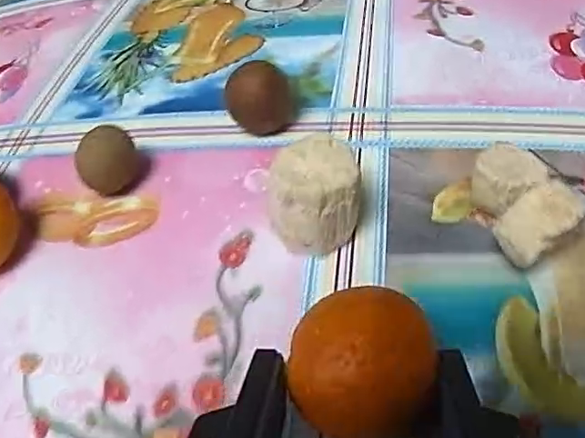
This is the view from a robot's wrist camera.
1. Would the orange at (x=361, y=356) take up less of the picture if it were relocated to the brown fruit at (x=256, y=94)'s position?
yes
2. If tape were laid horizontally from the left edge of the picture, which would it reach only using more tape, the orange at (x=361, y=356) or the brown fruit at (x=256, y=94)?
the orange
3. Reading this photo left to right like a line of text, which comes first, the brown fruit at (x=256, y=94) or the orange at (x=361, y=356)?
the brown fruit
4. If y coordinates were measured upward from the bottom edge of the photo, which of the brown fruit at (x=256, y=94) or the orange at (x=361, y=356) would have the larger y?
the brown fruit
